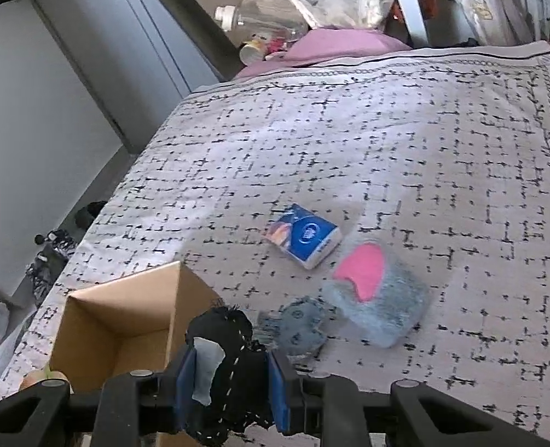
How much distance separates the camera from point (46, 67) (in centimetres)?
144.8

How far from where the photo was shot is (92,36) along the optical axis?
1.448m

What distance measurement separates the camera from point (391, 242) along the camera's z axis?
1.325ft

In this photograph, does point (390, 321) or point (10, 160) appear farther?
point (10, 160)

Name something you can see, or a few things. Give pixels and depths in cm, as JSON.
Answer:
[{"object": "small blue plush", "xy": [294, 331], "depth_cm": 35.3}, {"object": "patterned bedspread", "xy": [439, 159], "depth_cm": 46.3}, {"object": "blue tissue pack", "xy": [304, 236], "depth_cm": 42.0}, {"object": "box", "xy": [116, 328], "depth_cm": 43.5}]

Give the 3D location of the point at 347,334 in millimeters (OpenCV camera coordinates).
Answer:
(66, 98, 353)

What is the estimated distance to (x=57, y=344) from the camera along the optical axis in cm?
35.9

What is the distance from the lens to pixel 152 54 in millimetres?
1456

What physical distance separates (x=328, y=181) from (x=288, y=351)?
0.771ft

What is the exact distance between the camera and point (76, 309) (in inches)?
15.83

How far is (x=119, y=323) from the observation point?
427 mm

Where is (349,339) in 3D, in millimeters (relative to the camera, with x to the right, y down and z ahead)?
(68, 101, 348)

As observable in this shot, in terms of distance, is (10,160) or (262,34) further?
(10,160)

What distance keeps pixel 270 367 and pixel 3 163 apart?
5.214 feet

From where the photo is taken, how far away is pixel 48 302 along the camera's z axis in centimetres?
54.2

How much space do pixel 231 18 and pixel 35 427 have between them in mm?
1007

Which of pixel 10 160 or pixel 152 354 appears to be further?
pixel 10 160

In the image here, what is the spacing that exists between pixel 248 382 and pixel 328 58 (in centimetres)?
78.3
